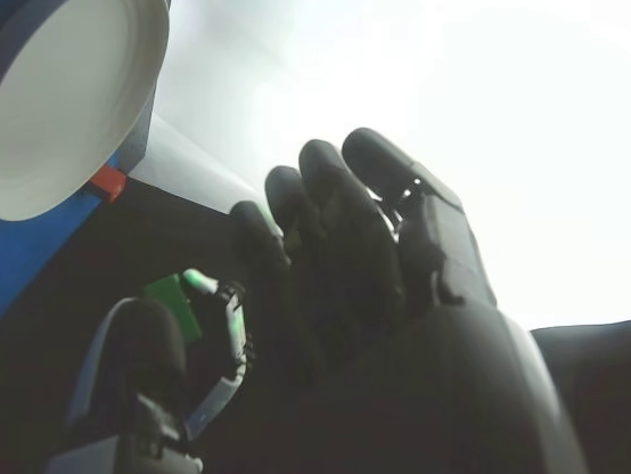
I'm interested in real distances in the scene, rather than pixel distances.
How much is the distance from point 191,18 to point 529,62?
The distance of point 191,18 from point 529,62 is about 0.340 m.
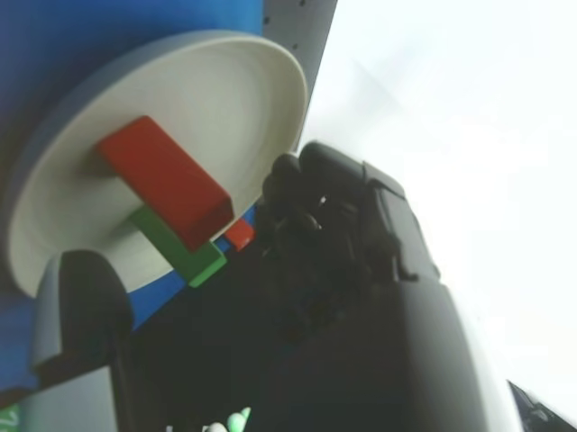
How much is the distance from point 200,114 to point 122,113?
The distance of point 200,114 from point 122,113 is about 0.050 m.
